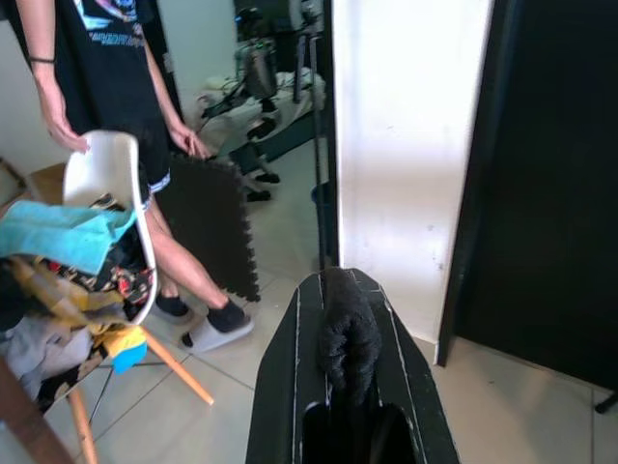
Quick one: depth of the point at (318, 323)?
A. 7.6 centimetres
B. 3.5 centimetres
A
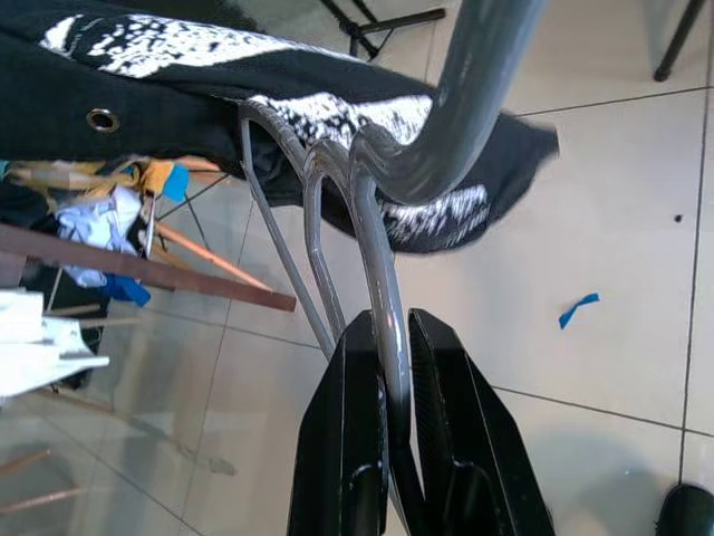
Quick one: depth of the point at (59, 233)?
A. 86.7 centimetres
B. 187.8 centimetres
A
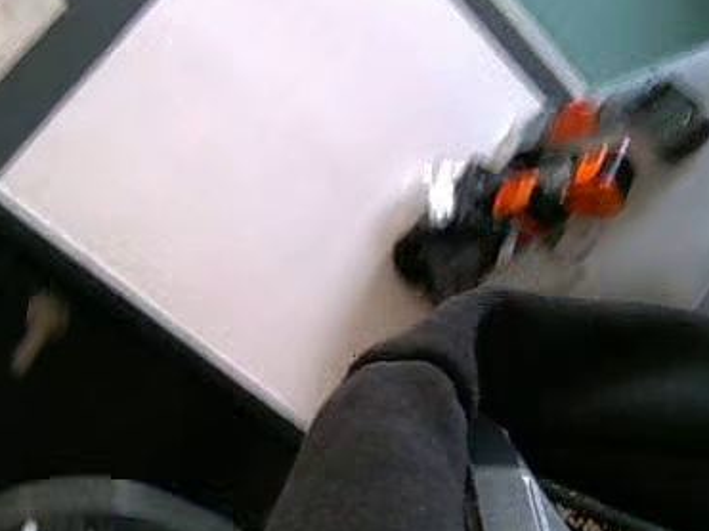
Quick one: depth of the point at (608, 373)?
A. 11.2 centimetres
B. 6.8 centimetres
A
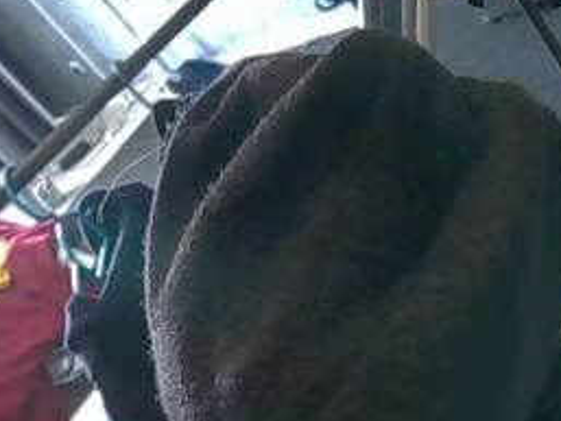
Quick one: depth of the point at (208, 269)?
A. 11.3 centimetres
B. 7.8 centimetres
B
